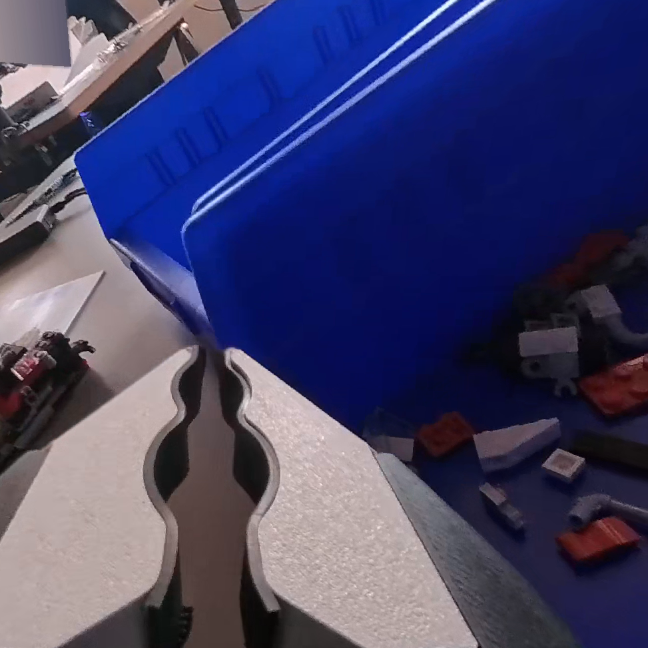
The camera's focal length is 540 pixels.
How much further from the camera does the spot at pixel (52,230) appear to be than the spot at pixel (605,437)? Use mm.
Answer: 442mm
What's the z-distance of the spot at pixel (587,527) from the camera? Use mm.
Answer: 154mm
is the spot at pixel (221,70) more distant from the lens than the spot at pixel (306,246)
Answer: yep
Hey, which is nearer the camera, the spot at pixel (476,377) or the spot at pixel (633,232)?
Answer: the spot at pixel (476,377)
